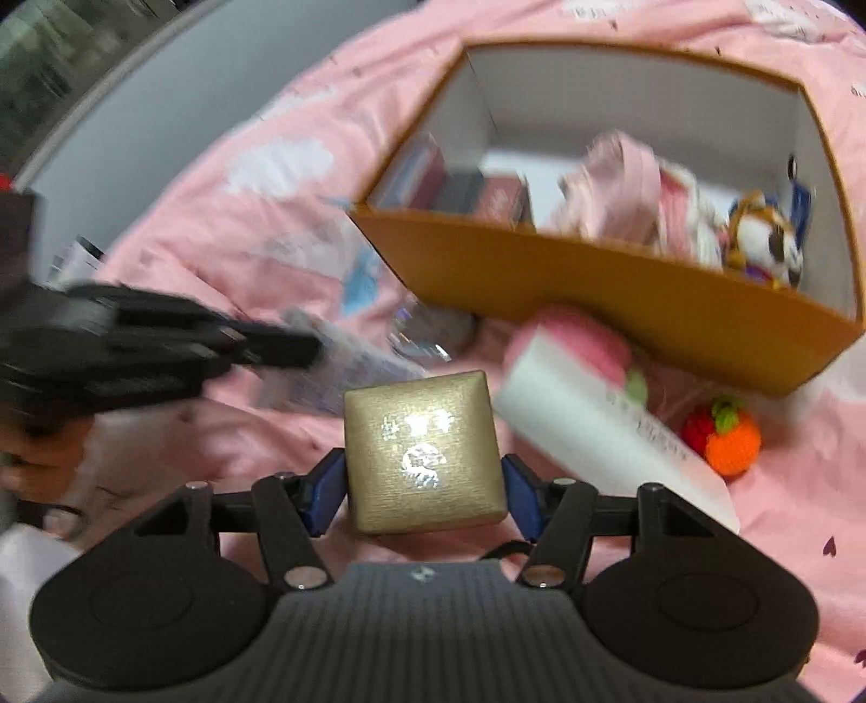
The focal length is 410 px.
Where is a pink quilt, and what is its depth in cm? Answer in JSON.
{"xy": [242, 235], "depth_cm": 32.9}
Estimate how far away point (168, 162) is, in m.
1.063
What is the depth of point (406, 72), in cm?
44.1
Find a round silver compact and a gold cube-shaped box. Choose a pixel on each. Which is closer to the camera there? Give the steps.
Round silver compact: pixel (428, 335), depth ≈ 32.4 cm
Gold cube-shaped box: pixel (422, 452), depth ≈ 13.6 cm
Compare the depths: 13.6 < 32.4
Closer: gold cube-shaped box
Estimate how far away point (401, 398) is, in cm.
14.6
